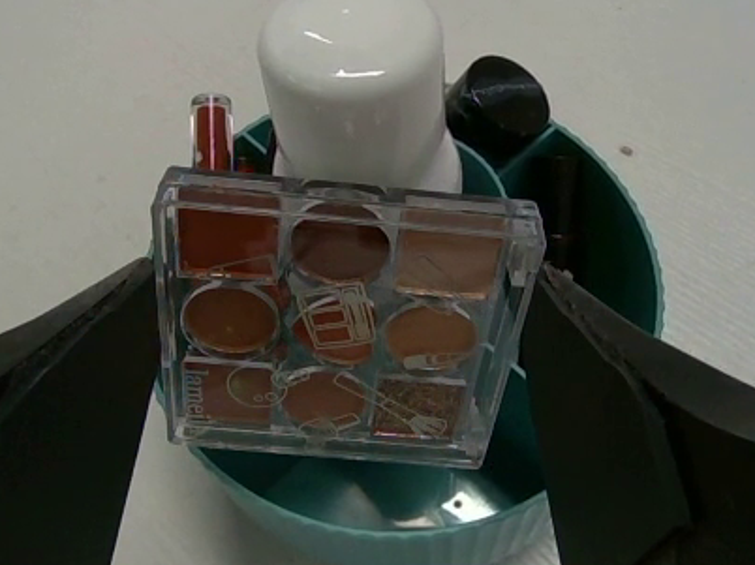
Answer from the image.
the palette width (real)	7 cm
measured distance the palette seen at [342, 320] to the white bottle seen at [350, 51]	5 cm
distance from camera to the white bottle	13 cm
